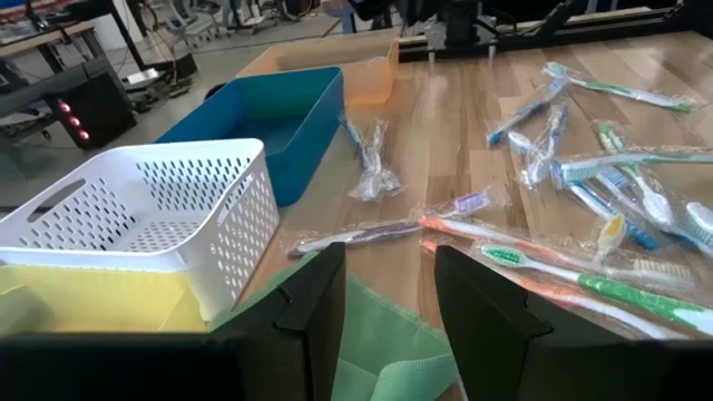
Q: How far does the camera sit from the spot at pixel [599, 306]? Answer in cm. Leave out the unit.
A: 22.4
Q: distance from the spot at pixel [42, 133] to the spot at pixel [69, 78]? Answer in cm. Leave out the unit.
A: 85.2
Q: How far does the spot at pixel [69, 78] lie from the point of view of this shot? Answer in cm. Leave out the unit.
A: 279.4
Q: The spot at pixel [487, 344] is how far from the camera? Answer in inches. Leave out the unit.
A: 2.9
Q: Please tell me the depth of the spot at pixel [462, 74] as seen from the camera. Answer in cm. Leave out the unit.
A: 60.9
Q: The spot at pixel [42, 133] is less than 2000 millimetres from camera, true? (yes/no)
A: no
